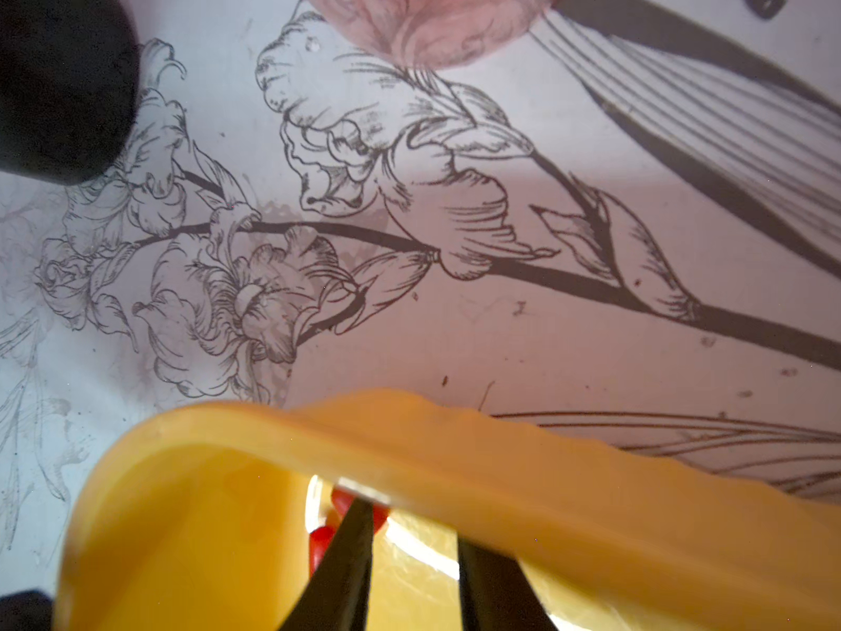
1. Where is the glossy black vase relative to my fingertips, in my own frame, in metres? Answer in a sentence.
The fingertips will meet the glossy black vase after a gripper-frame move of 0.15 m to the left, 0.10 m up and 0.09 m forward.
